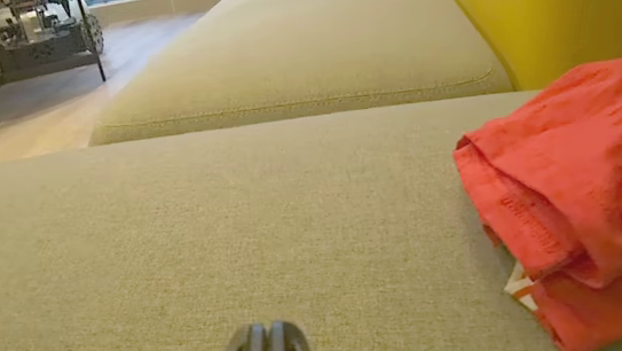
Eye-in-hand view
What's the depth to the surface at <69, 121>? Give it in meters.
2.029 m.
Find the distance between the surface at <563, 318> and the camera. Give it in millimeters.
223 mm.
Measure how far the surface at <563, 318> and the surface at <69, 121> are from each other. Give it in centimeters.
206.1 cm.
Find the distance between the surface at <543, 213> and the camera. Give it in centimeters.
23.7 cm.
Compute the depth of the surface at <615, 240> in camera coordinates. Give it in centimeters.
20.6 cm.
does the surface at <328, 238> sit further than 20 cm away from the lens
Yes.
